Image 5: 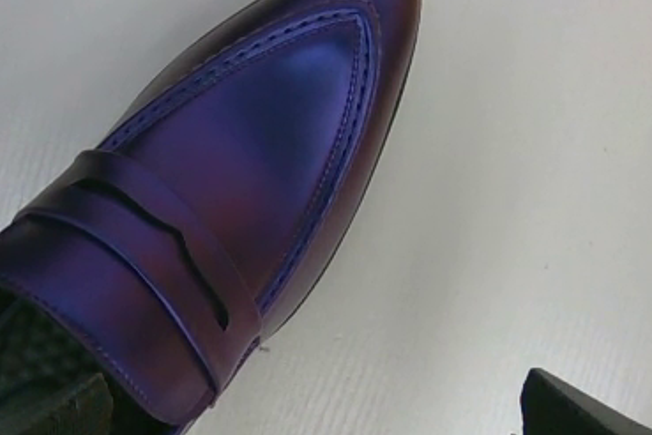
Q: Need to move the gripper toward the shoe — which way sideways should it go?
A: left
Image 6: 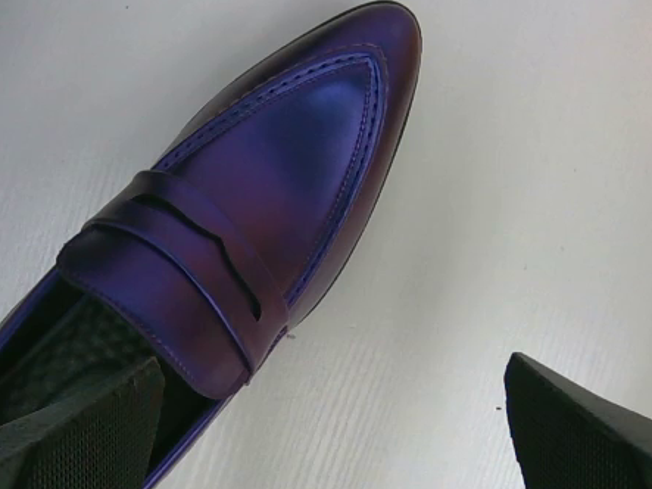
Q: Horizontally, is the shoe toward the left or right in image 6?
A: left
